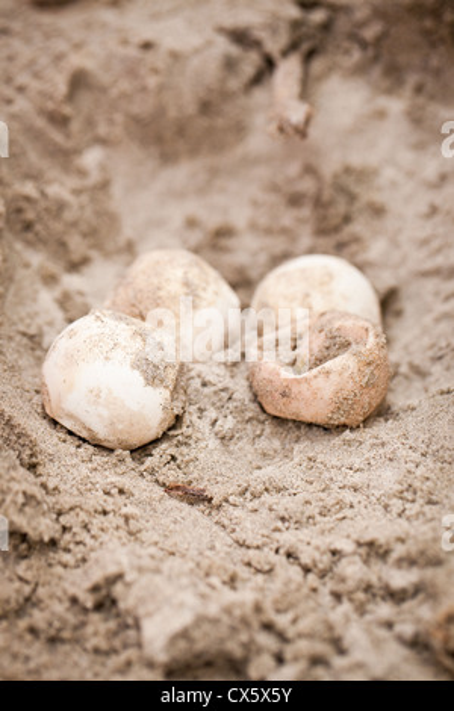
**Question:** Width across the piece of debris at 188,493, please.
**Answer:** 0.5 cm

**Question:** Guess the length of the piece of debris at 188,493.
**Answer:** 1.5 cm

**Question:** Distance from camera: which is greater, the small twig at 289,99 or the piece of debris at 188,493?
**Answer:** the small twig

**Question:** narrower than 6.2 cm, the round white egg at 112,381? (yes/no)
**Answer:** yes

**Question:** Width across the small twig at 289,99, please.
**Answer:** 1.2 cm

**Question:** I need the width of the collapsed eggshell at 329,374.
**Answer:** 4.3 cm

